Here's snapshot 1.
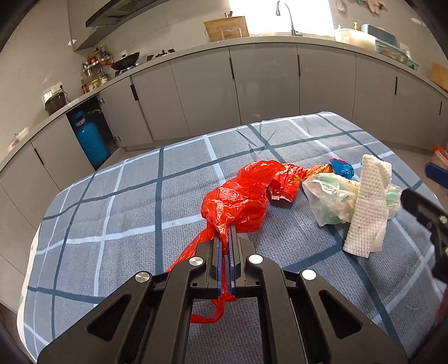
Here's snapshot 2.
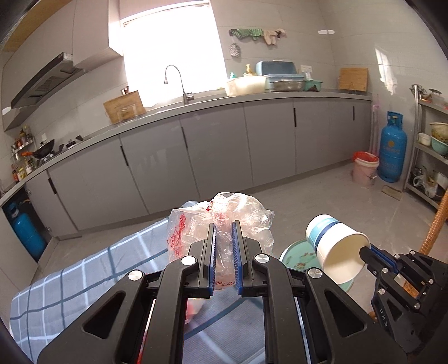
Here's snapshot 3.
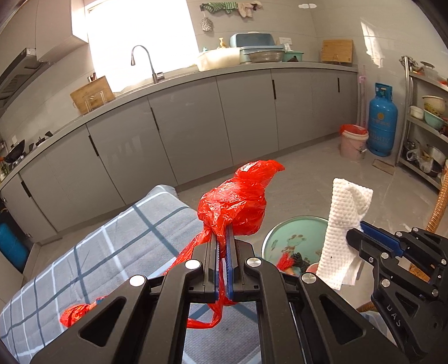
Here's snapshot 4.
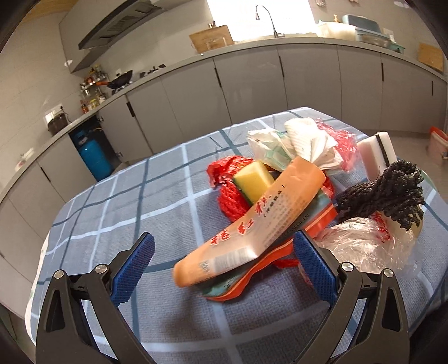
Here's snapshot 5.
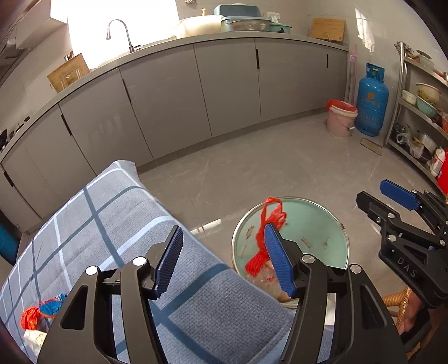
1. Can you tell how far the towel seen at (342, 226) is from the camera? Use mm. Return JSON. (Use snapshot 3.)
{"result_mm": 135}
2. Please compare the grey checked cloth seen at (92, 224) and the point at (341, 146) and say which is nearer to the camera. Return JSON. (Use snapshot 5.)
{"result": "grey checked cloth seen at (92, 224)"}
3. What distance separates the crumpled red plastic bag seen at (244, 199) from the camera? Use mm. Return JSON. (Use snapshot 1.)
{"result_mm": 124}
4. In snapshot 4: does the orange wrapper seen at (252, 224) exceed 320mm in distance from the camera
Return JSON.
{"result": false}
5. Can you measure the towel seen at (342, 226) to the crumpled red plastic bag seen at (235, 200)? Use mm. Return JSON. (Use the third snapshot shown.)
{"result_mm": 107}
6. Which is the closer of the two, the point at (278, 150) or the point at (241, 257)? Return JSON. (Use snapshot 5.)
{"result": "point at (241, 257)"}
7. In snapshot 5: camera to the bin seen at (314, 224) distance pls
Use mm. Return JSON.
{"result_mm": 334}
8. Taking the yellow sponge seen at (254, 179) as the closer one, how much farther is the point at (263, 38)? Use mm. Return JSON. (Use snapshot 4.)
{"result_mm": 938}
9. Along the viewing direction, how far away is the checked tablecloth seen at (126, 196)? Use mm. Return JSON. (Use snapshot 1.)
{"result_mm": 284}
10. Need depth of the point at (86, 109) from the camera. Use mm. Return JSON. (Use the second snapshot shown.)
{"result_mm": 1224}
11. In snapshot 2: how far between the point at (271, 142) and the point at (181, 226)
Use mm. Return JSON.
{"result_mm": 1206}
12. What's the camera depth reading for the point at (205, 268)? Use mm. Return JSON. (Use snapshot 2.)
{"result_mm": 74}
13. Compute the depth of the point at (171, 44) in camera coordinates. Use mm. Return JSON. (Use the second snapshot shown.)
{"result_mm": 1179}
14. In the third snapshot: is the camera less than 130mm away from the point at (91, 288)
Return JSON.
{"result": false}
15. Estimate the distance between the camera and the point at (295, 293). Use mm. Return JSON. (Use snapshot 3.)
{"result_mm": 62}
